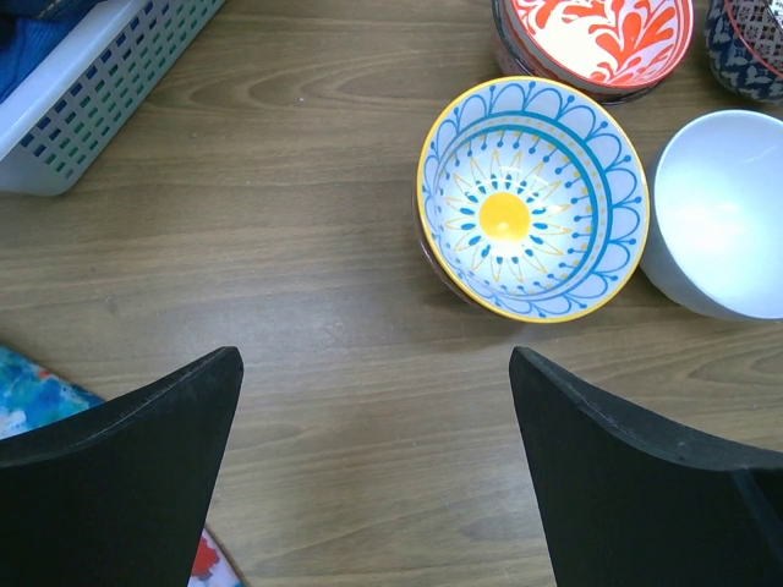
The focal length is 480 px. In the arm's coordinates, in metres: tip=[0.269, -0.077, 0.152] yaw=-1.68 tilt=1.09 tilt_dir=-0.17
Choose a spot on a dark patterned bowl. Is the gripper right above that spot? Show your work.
Dark patterned bowl: pixel (745, 47)
Where the gripper would land: (358, 379)
Error right in the picture ≈ 0.228 m
Error up in the picture ≈ 0.195 m
Picture right, in the arm's axes = (cos(yaw), sin(yaw)) = (cos(-1.68), sin(-1.68)) = (-0.109, -0.994)
Picture up, in the arm's axes = (-sin(yaw), cos(yaw)) = (0.994, -0.109)
Move = error right × picture right + error up × picture up = 0.228 × (-0.109, -0.994) + 0.195 × (0.994, -0.109) = (0.169, -0.248) m
Target = tip + move = (0.269, -0.077) + (0.169, -0.248) = (0.438, -0.325) m
Length of the move = √(0.169² + (-0.248)²) = 0.300 m
Lined up (within 0.02 m)? 0.300 ≥ 0.02, so no
